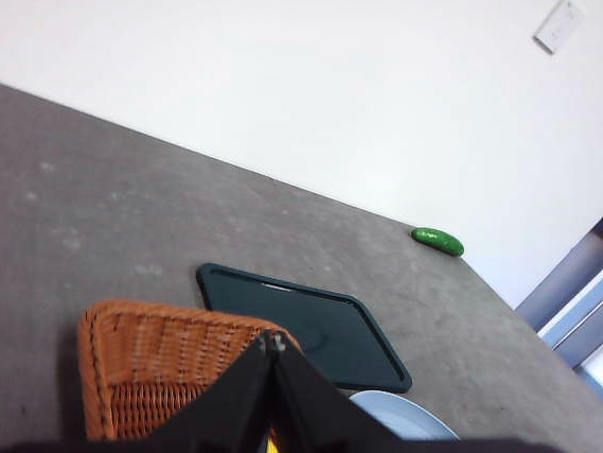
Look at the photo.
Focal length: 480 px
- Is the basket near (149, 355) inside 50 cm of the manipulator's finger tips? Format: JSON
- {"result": true}
